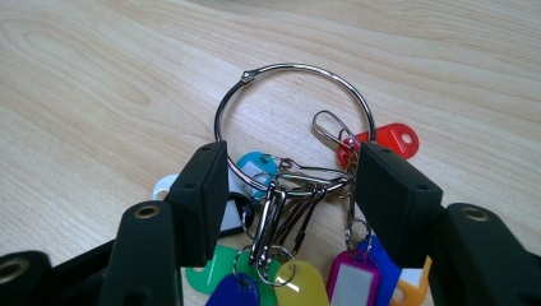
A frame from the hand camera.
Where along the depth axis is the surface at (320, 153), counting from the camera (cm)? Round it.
15

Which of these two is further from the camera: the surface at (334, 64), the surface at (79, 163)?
surface at (334, 64)

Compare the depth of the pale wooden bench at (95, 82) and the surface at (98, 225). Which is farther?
pale wooden bench at (95, 82)

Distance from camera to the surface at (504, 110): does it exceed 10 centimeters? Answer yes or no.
Yes.

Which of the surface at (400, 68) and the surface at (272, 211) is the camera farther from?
surface at (400, 68)

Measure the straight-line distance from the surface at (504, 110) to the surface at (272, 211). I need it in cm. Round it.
15

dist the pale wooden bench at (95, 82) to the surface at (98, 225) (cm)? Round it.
9

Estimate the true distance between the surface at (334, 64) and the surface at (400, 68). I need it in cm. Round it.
4

